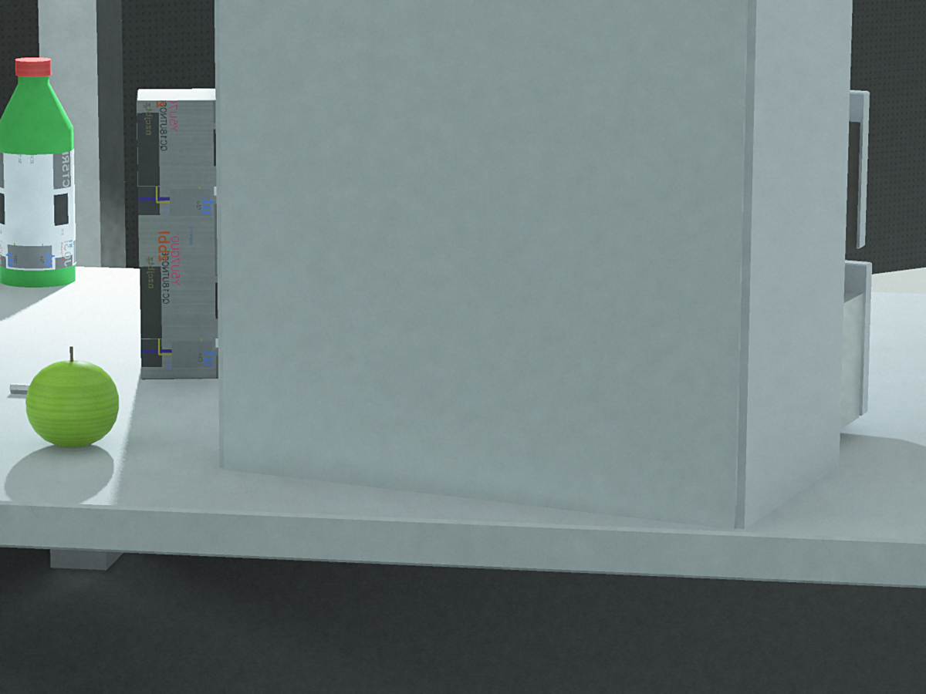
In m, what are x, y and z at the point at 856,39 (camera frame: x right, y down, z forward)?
(0.940, -0.735, 7.596)

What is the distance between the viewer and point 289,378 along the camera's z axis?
2037mm

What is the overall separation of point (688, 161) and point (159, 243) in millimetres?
559

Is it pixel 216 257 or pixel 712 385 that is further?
pixel 216 257

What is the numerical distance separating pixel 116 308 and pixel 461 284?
70.5 cm

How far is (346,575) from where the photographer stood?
16.578 ft

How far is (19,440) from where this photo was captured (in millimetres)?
2149

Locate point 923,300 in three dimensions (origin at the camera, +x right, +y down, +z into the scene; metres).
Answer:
(0.387, -0.039, 2.672)

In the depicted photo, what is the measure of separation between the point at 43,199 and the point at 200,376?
0.413 m

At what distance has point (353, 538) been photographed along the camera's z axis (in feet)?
6.416

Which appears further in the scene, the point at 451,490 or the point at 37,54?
the point at 37,54

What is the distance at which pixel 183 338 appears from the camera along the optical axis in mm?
2340

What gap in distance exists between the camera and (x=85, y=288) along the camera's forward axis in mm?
2707

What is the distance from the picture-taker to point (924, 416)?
2234mm

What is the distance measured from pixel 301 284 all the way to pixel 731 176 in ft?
0.990

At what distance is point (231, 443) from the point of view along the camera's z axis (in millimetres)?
2064

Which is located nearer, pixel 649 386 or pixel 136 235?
pixel 649 386
